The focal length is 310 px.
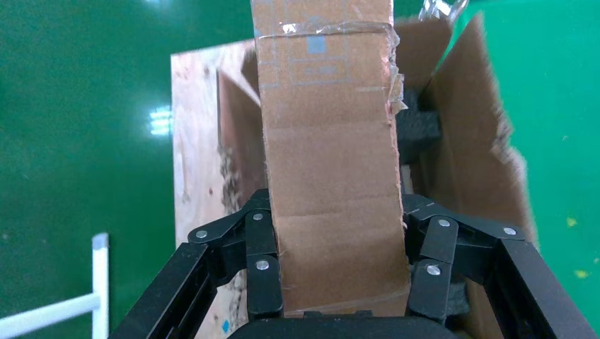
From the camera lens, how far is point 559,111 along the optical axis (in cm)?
50.3

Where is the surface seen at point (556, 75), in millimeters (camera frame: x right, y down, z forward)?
(427, -164, 509)

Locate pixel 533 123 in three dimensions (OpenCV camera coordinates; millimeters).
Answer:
(387, -82, 507)

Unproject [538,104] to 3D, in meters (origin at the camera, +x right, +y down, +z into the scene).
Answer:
(0.397, -0.114, 0.509)

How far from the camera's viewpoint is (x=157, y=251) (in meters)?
0.576

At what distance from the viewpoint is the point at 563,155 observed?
0.496m

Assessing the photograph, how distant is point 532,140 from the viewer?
1.655 ft

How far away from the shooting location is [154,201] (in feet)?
1.916

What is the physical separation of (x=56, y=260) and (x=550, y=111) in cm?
93.8

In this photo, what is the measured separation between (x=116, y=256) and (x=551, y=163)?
2.576ft

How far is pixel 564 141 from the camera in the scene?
19.59 inches

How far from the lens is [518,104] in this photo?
0.512 metres

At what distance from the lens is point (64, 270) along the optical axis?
594 millimetres

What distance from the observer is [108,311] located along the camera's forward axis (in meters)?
0.575

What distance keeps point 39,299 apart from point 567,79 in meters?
1.035
